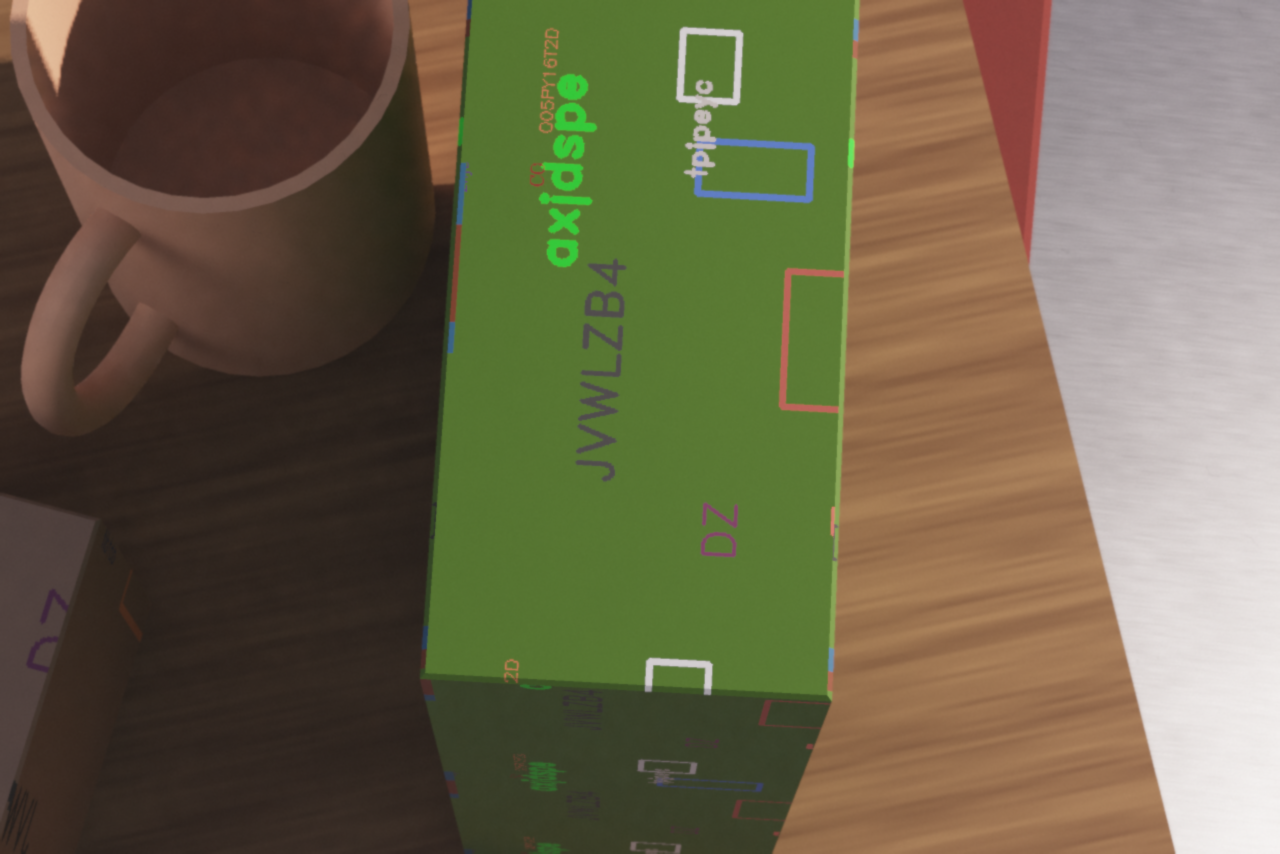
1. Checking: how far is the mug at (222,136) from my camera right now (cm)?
75.9 centimetres
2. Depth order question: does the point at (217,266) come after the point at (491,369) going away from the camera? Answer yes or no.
yes
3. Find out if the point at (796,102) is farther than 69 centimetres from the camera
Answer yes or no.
no
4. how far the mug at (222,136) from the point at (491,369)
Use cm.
23.7 centimetres
